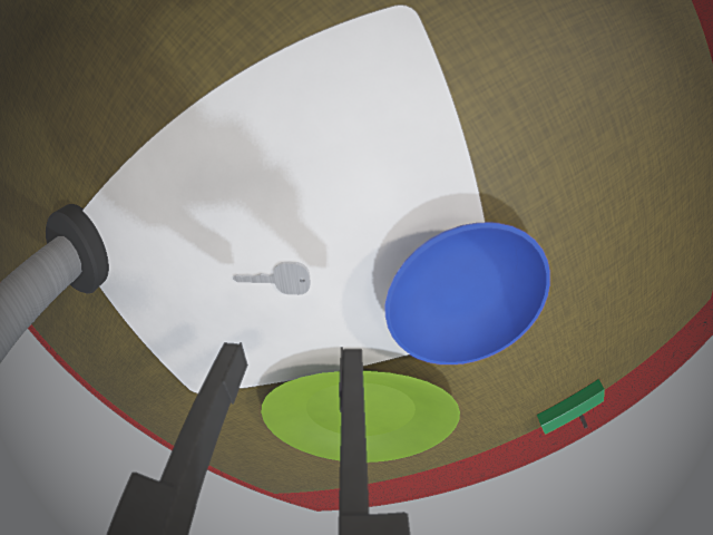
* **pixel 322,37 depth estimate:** 12.0 cm.
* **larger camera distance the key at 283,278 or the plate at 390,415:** The plate.
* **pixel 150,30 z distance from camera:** 10.8 cm.
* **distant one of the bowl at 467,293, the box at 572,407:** The box.
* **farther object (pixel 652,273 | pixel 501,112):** Pixel 652,273.
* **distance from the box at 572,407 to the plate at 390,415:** 25.7 cm.
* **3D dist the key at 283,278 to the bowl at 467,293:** 13.2 cm.
